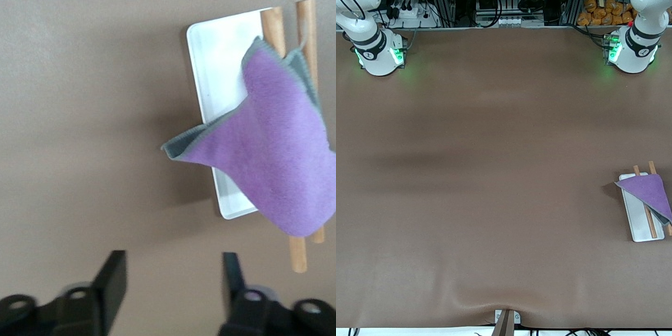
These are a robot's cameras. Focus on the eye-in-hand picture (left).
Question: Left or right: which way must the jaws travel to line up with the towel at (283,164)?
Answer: right

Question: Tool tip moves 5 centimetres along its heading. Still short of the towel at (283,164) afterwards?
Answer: yes

